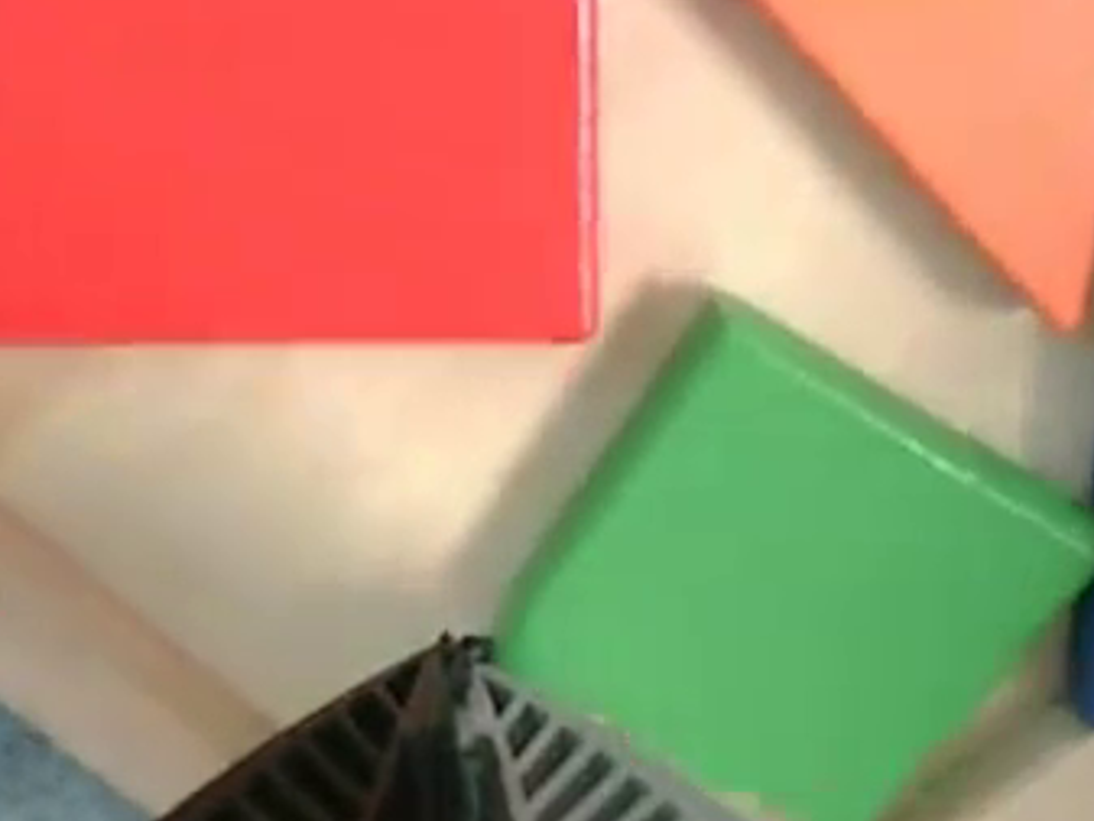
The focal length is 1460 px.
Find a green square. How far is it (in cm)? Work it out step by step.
Location: (800, 575)
Endpoints: (605, 461), (975, 707)
Size in the image = √((975 − 605)² + (707 − 461)²) = 444 px
Real size ≈ 3.6 cm
Distance = focal length × real size / size in the image = 1460 × 3.6 / 444 = 11.8 cm
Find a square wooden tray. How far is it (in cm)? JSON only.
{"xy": [163, 546], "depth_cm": 12.7}
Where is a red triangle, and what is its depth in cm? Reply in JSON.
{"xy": [245, 82], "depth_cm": 10.5}
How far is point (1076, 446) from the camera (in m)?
0.118
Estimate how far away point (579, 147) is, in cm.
10.4
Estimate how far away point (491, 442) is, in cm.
12.1
